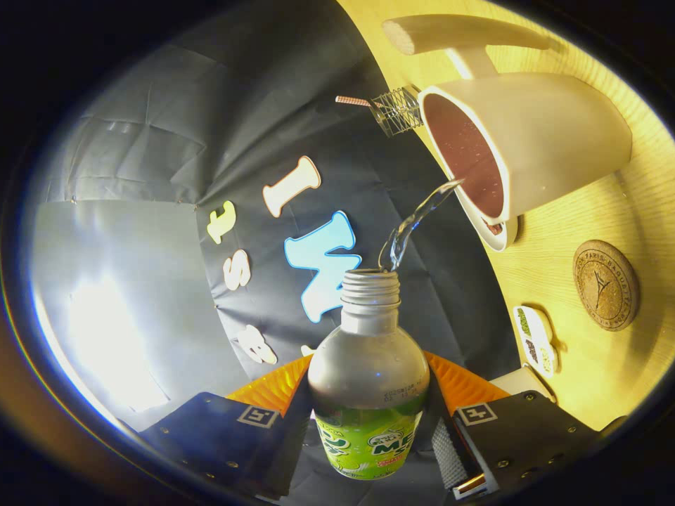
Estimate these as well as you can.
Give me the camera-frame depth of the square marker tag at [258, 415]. 61mm.
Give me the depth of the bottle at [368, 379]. 84mm.
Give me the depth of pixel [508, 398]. 54mm.
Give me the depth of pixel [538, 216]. 178mm.
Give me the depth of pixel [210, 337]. 1164mm.
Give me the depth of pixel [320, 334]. 758mm.
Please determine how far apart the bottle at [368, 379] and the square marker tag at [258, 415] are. 50mm.
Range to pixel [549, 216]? 156mm.
